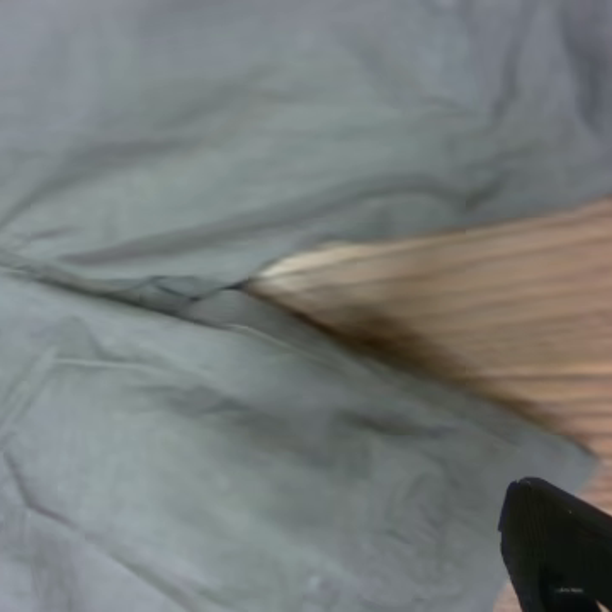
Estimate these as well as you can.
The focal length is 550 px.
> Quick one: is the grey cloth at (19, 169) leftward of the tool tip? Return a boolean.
true
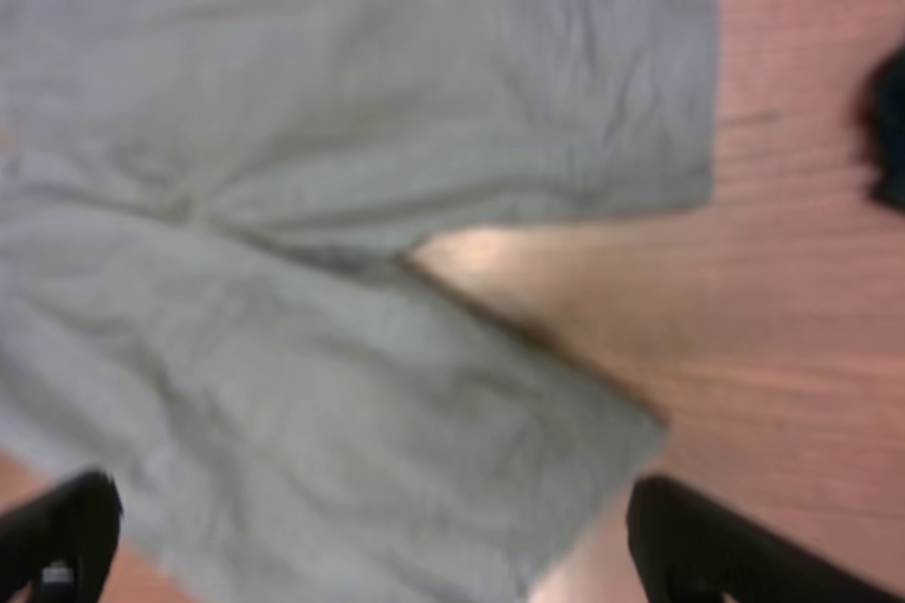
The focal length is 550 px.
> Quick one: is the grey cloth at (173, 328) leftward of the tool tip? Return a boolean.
true
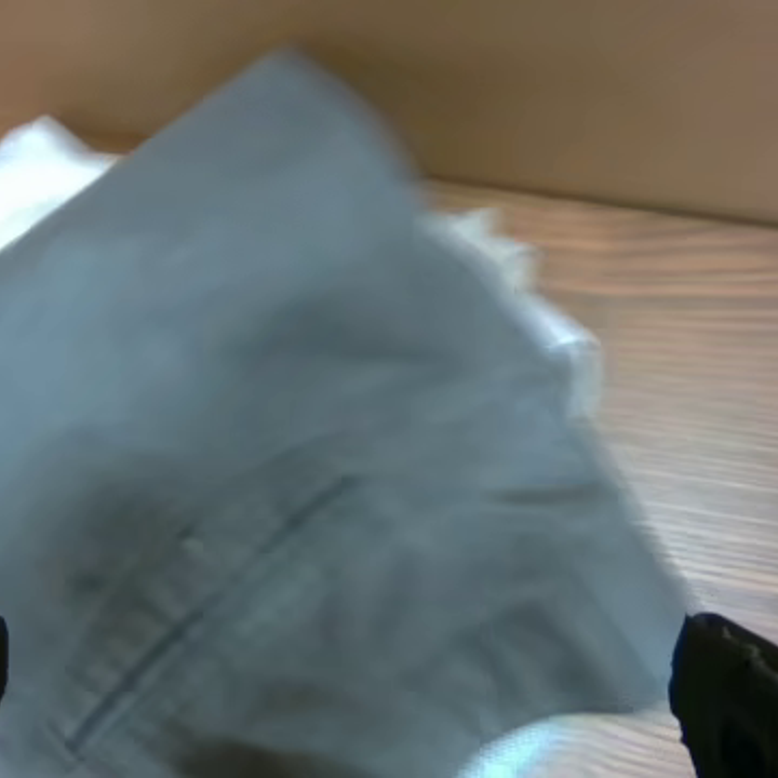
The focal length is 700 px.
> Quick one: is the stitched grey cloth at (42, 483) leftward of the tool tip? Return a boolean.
true
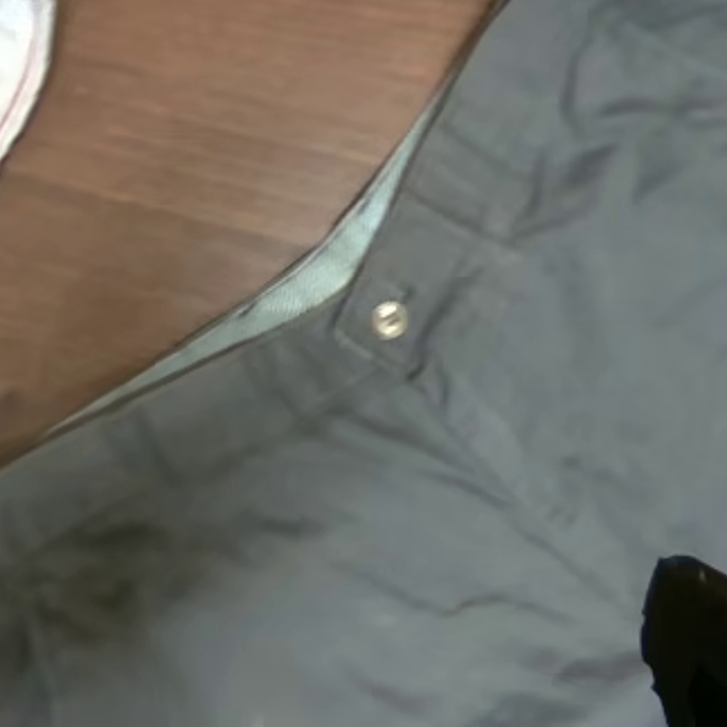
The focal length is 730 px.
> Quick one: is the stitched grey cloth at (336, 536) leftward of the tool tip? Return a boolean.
false
